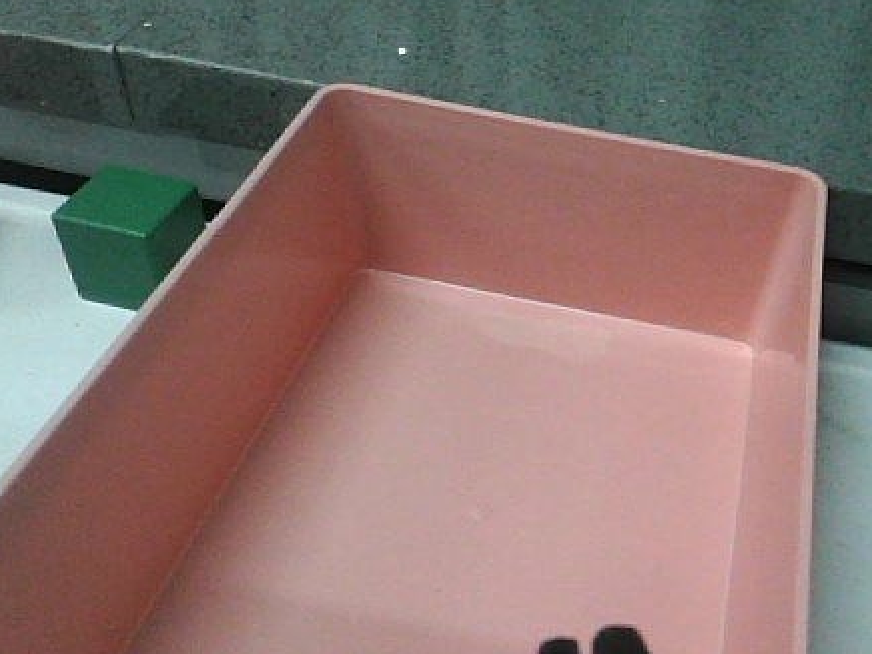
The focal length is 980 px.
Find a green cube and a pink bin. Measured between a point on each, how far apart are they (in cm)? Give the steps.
Green cube: at (133, 221), depth ≈ 46.7 cm
Pink bin: at (466, 398), depth ≈ 47.5 cm
Gap across the image ≈ 17.5 cm
Depth gap = 47.5 - 46.7 = 0.8 cm
Total distance = √(gap across the image² + depth gap²) = √(17.5² + 0.8²) = 17.5 cm
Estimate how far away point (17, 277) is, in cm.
50.0
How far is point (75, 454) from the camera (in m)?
0.318
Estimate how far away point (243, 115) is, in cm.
50.0
